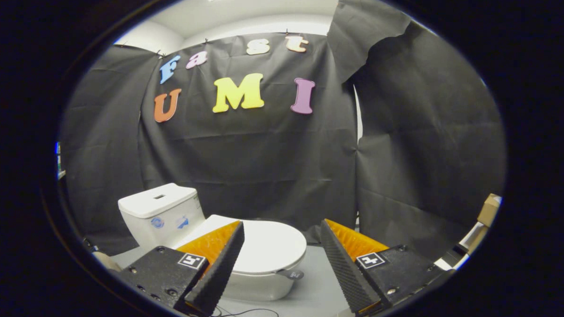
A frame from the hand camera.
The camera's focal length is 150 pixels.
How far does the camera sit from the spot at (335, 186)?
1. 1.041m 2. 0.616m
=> 1.
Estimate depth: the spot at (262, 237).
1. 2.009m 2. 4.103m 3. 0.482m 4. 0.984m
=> 3.
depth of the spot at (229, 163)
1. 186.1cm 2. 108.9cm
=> 2.
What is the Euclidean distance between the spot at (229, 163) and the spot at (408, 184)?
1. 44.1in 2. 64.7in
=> 1.
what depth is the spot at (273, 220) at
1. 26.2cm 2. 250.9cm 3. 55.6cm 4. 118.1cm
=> 4.
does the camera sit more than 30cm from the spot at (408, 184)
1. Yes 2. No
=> 1.
